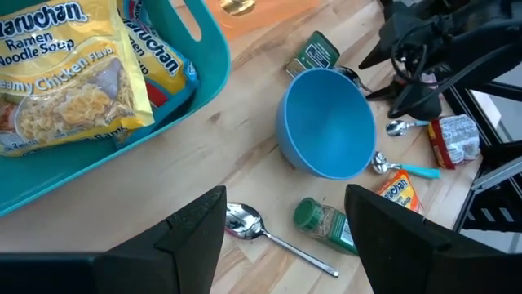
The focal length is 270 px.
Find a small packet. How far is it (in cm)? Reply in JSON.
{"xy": [452, 130], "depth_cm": 52.5}
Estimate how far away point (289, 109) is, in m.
0.380
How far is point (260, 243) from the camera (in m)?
0.338
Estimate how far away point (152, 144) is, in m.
0.306
